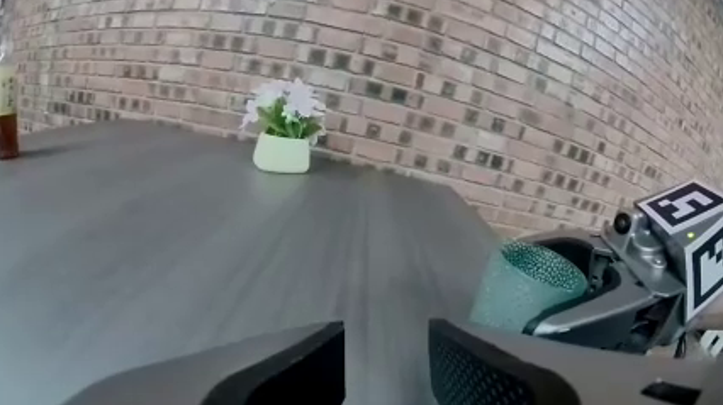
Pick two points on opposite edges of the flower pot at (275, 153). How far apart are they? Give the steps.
True size ≈ 11.7 cm
Edges: (255, 150), (309, 159)
Apparent size = √((309 - 255)² + (159 - 150)²) = 55 px
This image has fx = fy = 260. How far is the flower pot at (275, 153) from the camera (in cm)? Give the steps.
Depth = focal length × true size / apparent size = 260 × 11.7 / 55 = 55.3 cm
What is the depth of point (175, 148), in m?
0.499
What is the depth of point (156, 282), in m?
0.170
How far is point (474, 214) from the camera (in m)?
0.595
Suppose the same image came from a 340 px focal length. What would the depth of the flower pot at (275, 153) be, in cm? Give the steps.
Depth = focal length × true size / apparent size = 340 × 11.7 / 55 = 72.3 cm
